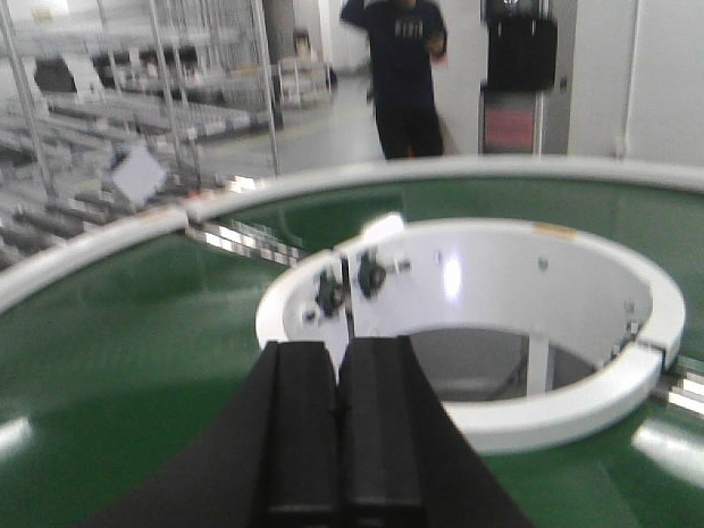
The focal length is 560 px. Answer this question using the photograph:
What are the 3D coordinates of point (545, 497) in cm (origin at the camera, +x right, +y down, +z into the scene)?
(18.4, 22.2, 55.3)

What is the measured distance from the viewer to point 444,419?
10.0cm

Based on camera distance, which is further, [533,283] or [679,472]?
[533,283]

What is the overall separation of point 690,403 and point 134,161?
154.8 cm

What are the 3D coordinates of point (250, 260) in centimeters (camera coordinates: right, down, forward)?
(-20.6, -0.7, 113.2)

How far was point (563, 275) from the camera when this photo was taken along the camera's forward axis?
41.01 inches

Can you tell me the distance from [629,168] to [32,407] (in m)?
1.387

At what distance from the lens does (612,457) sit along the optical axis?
59.6cm

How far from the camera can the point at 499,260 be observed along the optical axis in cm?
111.8

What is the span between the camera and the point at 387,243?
3.588 ft

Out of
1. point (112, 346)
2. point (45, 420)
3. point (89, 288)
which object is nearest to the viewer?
point (45, 420)

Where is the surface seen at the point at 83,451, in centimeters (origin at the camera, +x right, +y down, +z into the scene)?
(-31.1, 21.7, 65.6)

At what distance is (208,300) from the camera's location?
3.233 feet

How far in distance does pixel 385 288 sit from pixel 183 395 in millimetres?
487

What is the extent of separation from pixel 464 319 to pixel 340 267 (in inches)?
12.23

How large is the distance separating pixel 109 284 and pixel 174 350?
0.317m

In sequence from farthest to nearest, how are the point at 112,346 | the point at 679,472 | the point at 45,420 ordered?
the point at 112,346 > the point at 45,420 > the point at 679,472

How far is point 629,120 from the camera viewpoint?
3230 mm

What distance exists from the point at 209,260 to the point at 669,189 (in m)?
1.080

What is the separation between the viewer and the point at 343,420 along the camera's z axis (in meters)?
0.098

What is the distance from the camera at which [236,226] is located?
1.332 meters

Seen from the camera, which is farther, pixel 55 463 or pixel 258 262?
pixel 258 262

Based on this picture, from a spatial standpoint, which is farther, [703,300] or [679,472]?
[703,300]
